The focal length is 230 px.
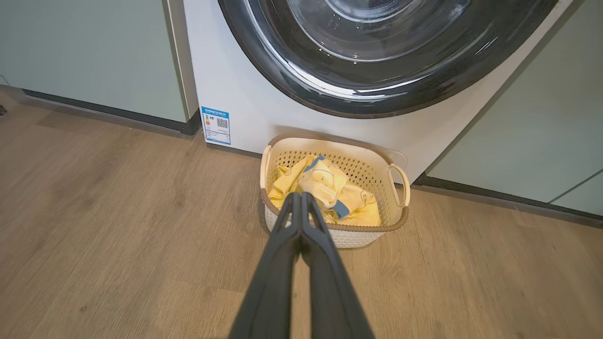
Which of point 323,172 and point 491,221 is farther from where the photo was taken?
point 491,221

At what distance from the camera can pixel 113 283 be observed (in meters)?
0.41

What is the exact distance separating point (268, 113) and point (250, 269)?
0.34 m

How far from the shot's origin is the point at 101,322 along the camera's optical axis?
14.69 inches

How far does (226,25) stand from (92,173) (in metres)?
0.50

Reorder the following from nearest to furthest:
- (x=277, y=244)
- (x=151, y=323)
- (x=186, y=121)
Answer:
(x=277, y=244)
(x=151, y=323)
(x=186, y=121)

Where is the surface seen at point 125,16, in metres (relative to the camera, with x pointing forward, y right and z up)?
(0.400, -0.318, 0.271)

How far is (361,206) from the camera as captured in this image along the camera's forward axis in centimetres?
47.2

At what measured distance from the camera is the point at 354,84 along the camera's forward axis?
1.373 feet

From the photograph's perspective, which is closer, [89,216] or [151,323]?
[151,323]

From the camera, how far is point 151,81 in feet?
1.64

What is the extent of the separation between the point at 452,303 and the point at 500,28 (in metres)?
0.53

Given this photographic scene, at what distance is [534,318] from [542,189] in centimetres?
32.7

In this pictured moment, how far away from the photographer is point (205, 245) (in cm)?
48.2

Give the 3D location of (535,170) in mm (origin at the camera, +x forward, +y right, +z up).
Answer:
(545, 583, -13)

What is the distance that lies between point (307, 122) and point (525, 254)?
70.1 cm

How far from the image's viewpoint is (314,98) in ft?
1.44

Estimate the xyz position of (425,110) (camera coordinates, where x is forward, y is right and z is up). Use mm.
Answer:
(462, 253, 110)

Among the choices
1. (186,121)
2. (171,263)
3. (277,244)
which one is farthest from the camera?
(186,121)

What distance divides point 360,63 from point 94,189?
25.82 inches

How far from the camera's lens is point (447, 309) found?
1.550 ft

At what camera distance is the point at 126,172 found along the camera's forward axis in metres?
0.57

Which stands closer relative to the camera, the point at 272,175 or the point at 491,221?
the point at 272,175
